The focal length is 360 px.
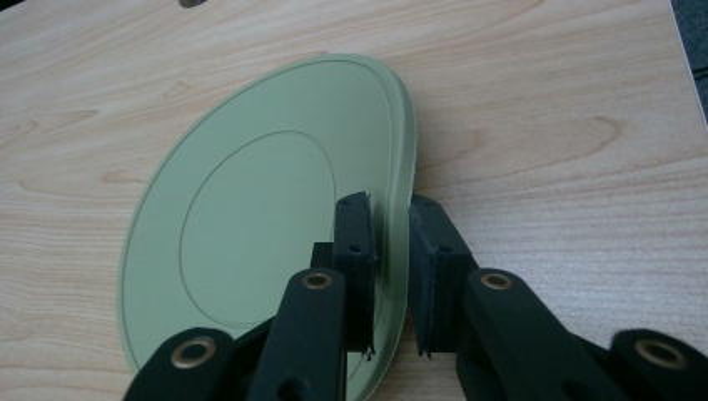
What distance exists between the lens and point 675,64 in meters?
0.12

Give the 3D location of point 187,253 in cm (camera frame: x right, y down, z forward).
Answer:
(-7.3, 2.3, 15.9)

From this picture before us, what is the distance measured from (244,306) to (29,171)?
0.24 m

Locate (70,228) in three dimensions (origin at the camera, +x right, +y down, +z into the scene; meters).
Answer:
(-0.165, 0.016, 0.210)

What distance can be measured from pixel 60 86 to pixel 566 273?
365 mm

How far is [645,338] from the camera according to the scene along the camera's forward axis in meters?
0.06

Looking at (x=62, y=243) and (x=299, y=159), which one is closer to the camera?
(x=299, y=159)

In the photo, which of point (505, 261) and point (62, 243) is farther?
point (62, 243)

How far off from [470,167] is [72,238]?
21.8 centimetres

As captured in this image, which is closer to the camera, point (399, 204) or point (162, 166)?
point (399, 204)

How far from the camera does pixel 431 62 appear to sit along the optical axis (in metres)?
0.15

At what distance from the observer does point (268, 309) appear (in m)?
0.12

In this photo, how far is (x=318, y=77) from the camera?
169 mm

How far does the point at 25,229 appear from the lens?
227 mm

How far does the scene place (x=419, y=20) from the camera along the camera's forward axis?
0.17 m

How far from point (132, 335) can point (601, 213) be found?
0.18m

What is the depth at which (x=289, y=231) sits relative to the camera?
0.13 meters

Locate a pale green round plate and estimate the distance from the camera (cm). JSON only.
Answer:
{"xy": [251, 208], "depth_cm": 15.2}
